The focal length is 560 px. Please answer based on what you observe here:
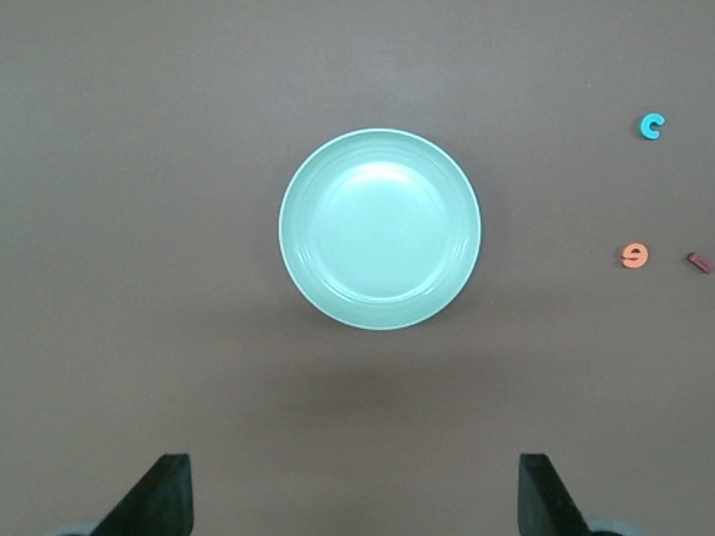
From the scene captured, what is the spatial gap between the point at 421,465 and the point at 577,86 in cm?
42.6

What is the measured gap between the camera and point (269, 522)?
621mm

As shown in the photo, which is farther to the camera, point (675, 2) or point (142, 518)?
point (675, 2)

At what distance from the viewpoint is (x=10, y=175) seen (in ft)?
1.896

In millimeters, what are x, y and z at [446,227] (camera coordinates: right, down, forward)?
(90, -40, 552)

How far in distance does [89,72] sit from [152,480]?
53.2 cm

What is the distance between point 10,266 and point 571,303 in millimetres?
583

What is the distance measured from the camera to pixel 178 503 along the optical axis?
146 mm

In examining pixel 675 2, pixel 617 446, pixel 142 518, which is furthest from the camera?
pixel 617 446

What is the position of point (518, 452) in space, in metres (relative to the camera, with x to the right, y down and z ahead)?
(0.174, 0.199, 0.592)

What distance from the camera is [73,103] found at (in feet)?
1.847

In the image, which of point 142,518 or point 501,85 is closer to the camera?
point 142,518

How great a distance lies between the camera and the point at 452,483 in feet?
1.975

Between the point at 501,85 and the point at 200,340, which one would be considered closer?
the point at 501,85

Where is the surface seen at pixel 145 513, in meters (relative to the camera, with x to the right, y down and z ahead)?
(-0.047, 0.055, 0.126)

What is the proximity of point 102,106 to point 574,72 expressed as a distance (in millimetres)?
470

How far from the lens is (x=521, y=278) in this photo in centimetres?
56.3

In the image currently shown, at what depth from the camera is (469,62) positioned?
534mm

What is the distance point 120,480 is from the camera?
62.3cm

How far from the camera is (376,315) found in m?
0.559

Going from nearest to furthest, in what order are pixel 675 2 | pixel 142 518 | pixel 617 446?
1. pixel 142 518
2. pixel 675 2
3. pixel 617 446

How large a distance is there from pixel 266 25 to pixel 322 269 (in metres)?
0.246

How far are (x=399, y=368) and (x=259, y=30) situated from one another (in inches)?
14.49
